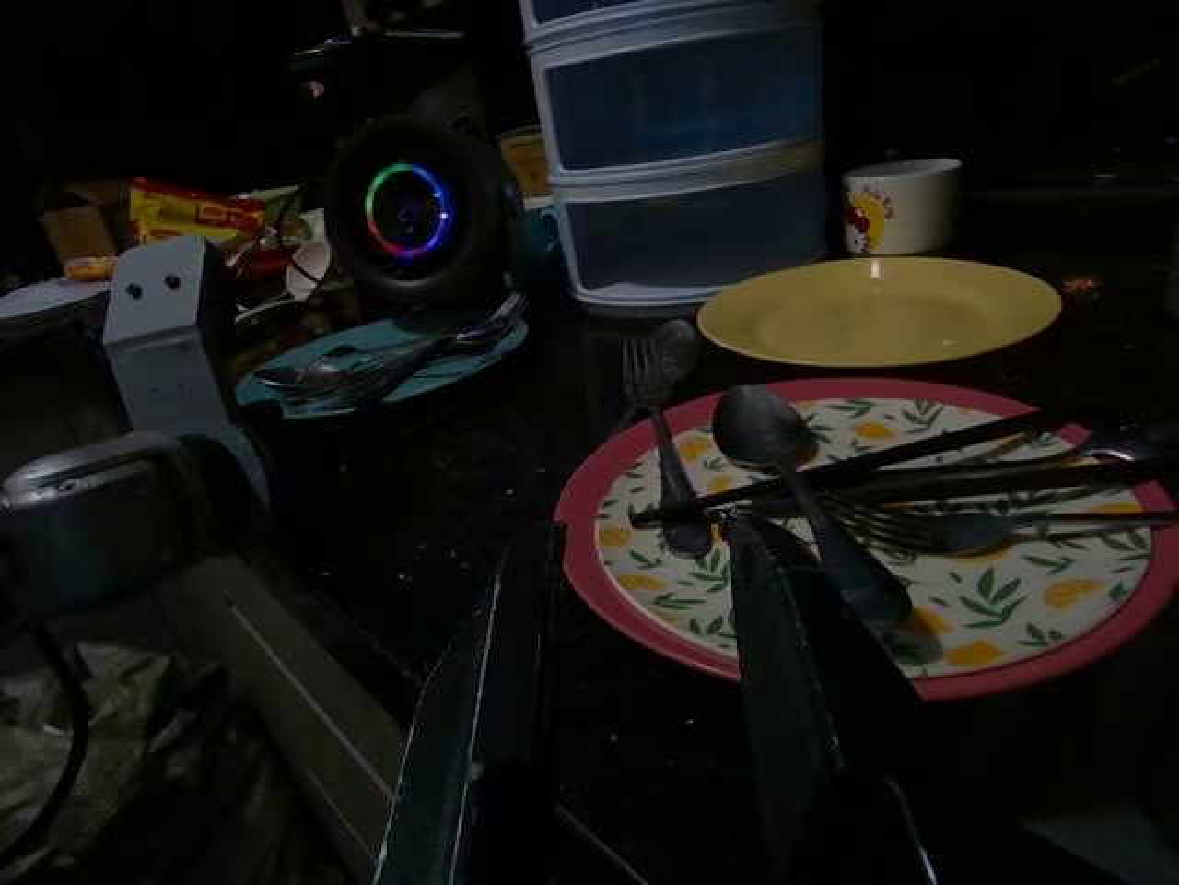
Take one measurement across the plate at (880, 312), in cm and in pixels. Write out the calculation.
Physical span ≈ 20.9 cm
Edge pixels: (700, 312), (1058, 312)
Span in pixels = 1058 - 700 = 358 px
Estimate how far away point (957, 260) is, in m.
0.504
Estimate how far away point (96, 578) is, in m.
0.266
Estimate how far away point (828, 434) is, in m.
0.338
